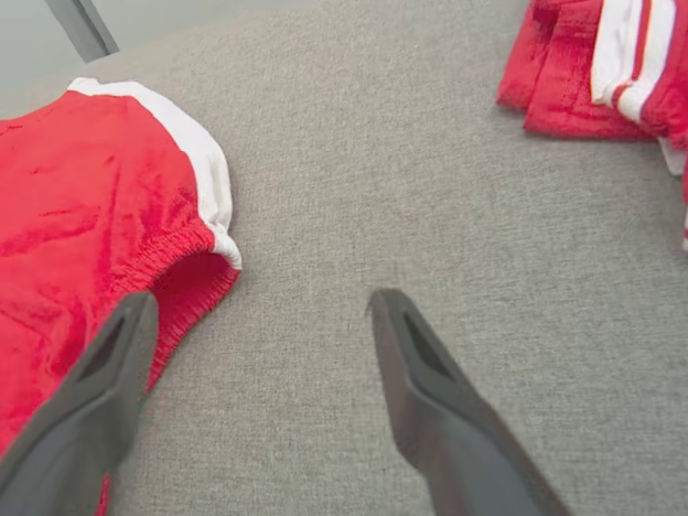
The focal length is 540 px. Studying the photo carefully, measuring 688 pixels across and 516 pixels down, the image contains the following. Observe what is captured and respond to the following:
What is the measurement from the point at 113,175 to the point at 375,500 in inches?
8.54

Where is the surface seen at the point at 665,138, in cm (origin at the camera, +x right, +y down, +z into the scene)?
(11.4, -4.3, 21.7)

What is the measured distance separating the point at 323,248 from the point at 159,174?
82mm

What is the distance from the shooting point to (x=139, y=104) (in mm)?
314

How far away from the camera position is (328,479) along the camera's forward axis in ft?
0.64

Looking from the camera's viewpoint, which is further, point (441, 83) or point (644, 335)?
point (441, 83)

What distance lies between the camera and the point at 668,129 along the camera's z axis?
208 mm

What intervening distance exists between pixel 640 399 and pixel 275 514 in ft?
0.41

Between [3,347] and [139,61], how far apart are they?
27.8cm

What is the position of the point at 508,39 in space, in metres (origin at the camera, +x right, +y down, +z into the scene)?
(0.082, -0.111, 0.294)

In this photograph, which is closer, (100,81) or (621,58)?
(621,58)

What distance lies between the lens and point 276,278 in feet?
0.78

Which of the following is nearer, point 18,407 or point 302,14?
point 18,407

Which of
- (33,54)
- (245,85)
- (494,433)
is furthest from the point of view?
(33,54)

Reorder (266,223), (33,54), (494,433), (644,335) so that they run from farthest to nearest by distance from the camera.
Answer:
(33,54)
(266,223)
(644,335)
(494,433)

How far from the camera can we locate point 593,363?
0.626 feet

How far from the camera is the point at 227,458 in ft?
0.67

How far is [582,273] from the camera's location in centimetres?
20.7

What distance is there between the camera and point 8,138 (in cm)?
35.8

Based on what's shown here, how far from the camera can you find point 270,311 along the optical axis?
0.750 ft

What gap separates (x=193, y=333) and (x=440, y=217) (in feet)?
0.38

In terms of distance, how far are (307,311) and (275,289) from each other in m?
0.02

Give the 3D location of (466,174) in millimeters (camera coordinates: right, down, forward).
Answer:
(50, -35, 243)
